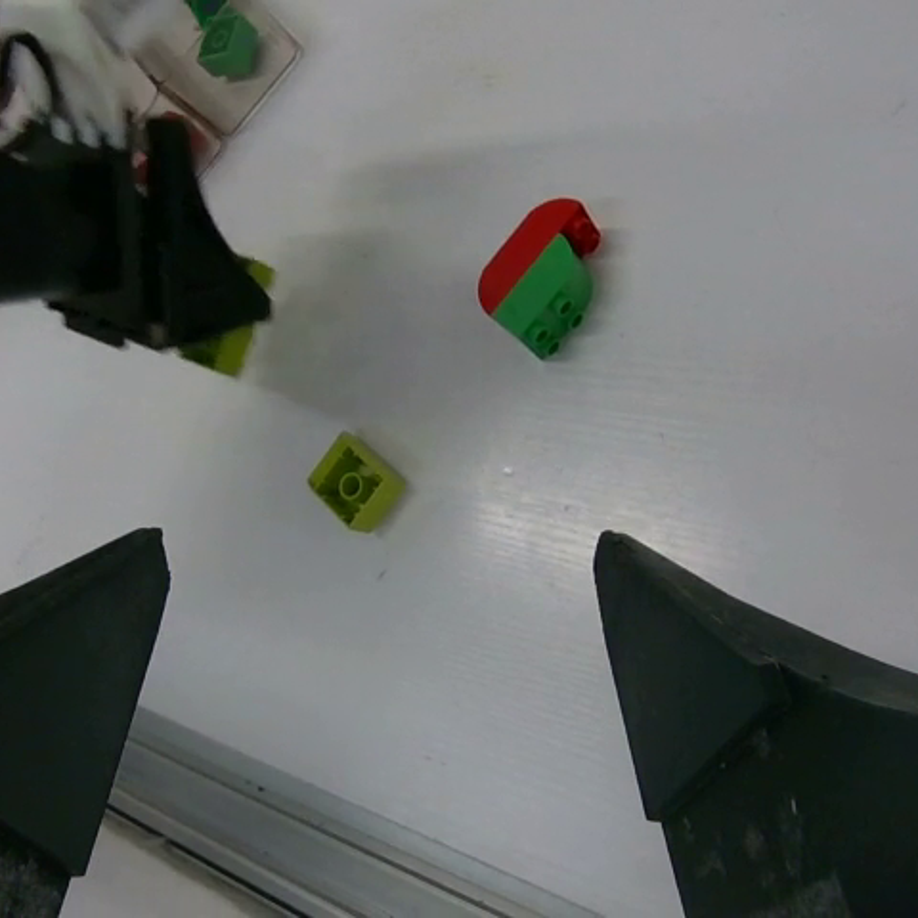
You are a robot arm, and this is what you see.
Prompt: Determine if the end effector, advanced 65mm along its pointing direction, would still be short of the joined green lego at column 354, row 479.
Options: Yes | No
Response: Yes

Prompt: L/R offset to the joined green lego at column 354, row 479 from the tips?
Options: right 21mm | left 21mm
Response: left 21mm

